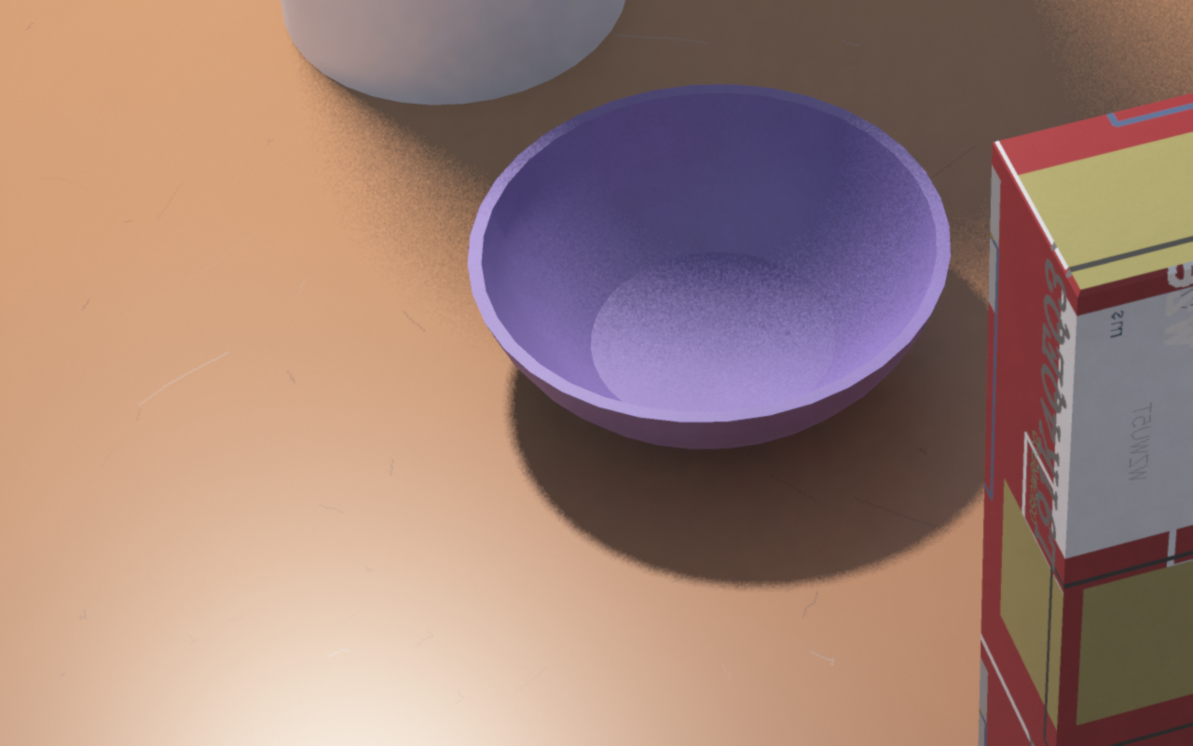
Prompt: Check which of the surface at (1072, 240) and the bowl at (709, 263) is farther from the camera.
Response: The bowl at (709, 263)

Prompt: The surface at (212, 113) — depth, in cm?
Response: 89.9 cm

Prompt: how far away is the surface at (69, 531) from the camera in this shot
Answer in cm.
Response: 80.6 cm

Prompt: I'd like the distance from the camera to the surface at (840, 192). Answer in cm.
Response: 83.9 cm

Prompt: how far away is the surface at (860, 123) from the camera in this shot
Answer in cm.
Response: 83.3 cm

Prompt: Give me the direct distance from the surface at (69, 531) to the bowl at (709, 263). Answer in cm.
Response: 15.9 cm

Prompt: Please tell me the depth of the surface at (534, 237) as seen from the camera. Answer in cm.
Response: 83.3 cm

